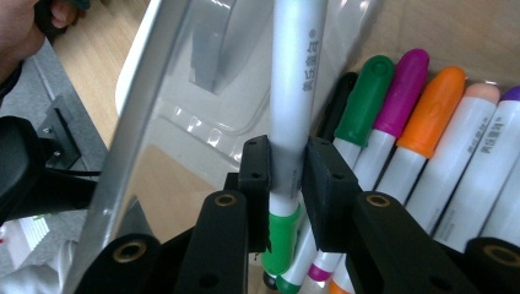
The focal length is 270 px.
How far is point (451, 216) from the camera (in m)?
0.128
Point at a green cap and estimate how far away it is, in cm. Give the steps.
Position in the image: (367, 94)
Edges: (349, 141), (383, 57)
Size in pixels = √((383 − 349)² + (141 − 57)²) = 91 px
Real size ≈ 4.8 cm
Depth = focal length × real size / size in pixels = 270 × 4.8 / 91 = 14.2 cm
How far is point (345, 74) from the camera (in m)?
0.163
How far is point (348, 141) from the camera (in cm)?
14.3
